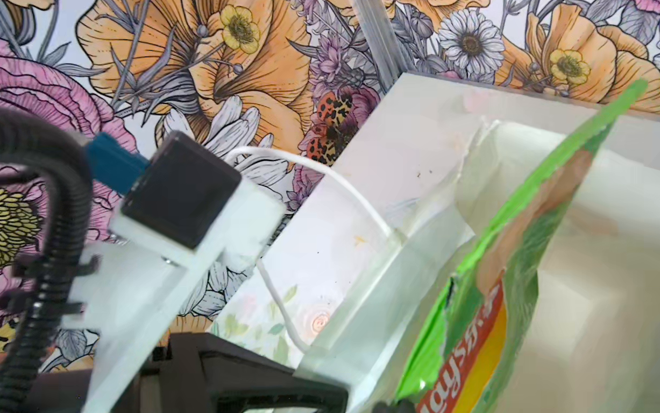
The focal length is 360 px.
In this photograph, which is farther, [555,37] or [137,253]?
[555,37]

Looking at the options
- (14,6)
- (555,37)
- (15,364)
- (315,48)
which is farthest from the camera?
(315,48)

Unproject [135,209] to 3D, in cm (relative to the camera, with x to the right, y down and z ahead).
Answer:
(-6.2, 0.1, 13.1)

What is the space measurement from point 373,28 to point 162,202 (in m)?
0.677

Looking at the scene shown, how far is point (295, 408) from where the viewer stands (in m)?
0.188

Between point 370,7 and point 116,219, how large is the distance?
26.50 inches

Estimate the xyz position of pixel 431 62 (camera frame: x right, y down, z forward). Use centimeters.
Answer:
(20.6, -26.9, 70.4)

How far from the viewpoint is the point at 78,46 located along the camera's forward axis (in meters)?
0.467

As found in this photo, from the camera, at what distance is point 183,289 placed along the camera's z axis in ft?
0.455

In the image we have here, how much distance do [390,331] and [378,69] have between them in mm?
664

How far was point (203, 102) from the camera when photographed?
1.864 feet

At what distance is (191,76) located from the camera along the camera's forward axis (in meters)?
0.548

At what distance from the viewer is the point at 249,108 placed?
0.617 meters

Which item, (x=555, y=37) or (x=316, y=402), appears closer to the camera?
(x=316, y=402)

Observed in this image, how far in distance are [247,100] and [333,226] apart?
9.18 inches

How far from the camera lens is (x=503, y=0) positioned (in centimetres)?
49.9

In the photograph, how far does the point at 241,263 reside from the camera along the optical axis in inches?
5.78

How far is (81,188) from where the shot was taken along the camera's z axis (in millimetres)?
115

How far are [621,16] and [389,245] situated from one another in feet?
1.506

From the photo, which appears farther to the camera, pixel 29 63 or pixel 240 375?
pixel 29 63

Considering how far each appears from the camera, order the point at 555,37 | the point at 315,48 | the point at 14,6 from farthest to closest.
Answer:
1. the point at 315,48
2. the point at 555,37
3. the point at 14,6

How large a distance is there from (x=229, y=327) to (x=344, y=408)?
45.7cm

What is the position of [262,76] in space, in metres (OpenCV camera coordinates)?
(-0.101, -0.193, 0.613)
